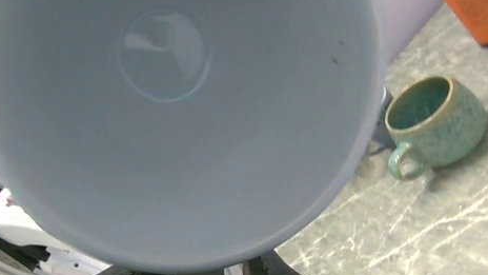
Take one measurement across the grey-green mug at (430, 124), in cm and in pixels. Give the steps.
Physical size ≈ 11.5 cm
Edges: (414, 84), (447, 164)
Apparent size = √((447 − 414)² + (164 − 84)²) = 87 px
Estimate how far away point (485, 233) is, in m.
0.444
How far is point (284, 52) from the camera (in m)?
0.104
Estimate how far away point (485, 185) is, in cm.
47.5
